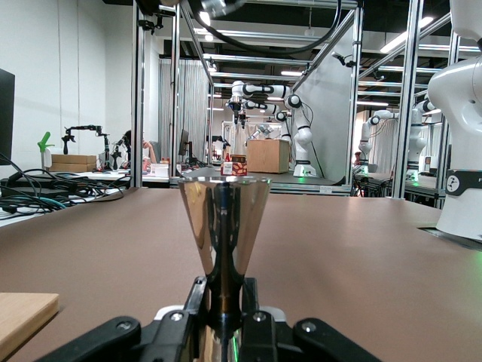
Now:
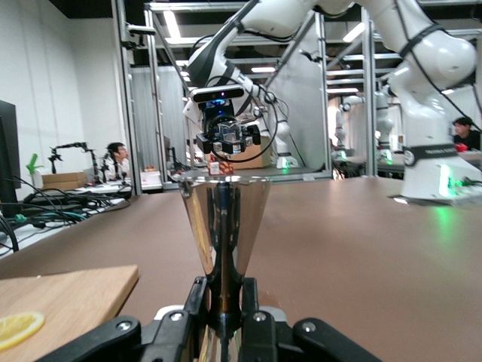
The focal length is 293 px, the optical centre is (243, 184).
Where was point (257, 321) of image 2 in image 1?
on the gripper
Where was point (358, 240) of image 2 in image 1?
[381, 292]
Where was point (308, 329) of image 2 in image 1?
on the gripper
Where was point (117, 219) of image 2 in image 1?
[97, 213]
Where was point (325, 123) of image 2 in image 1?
[351, 134]
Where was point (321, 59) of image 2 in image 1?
[355, 64]
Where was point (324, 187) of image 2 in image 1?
[342, 203]
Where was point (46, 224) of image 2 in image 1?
[17, 209]
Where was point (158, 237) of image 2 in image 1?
[126, 245]
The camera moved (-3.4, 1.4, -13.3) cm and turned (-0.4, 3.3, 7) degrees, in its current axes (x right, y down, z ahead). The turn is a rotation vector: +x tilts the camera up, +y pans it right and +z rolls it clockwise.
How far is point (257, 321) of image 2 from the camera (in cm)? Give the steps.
In image 1: it moves with the camera, so can't triangulate
Depth ≈ 11.4 cm
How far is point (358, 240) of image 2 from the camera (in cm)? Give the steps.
In image 1: (381, 292)
Lens distortion: small
With the camera's turn undone = (381, 292) rotated by (0.4, -3.3, -7) degrees = (372, 271)
Shift in y = 271 − 240 = 31 px
Pixels from centre = 271 − 184 = 87 px
Depth = (focal length × move down − pixels from centre × move ahead) / shift = (293 × 1.4 − 87 × (-13.3)) / 31 = (410.2 − (-1157.1)) / 31 = 1567.3 / 31 = 50.6 cm
